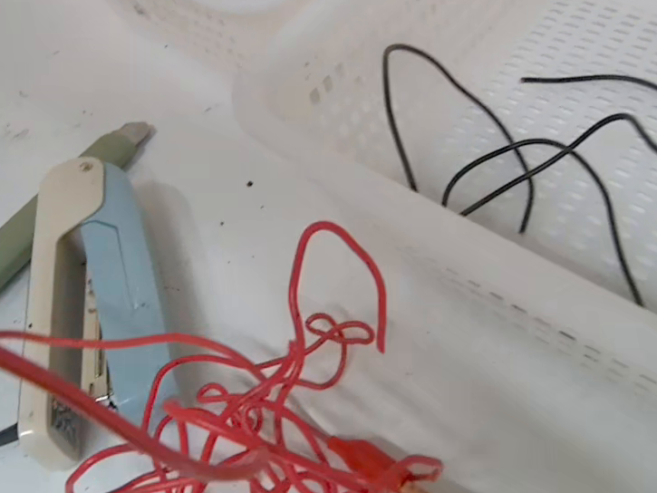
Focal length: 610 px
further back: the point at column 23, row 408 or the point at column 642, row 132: the point at column 642, row 132
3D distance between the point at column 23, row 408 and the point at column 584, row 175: 30.0 centimeters
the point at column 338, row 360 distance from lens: 30.0 centimeters
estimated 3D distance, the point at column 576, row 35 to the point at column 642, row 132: 9.3 centimeters
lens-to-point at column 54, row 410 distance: 27.4 centimeters
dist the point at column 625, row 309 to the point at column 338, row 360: 15.0 centimeters
